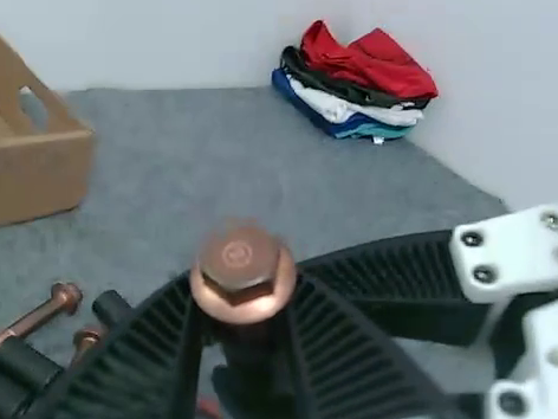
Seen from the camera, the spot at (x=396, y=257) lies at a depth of fifteen centimetres.
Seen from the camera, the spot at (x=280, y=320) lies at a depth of eleven centimetres.
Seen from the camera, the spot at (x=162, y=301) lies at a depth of eleven centimetres.
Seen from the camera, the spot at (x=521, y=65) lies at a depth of sixty-five centimetres.
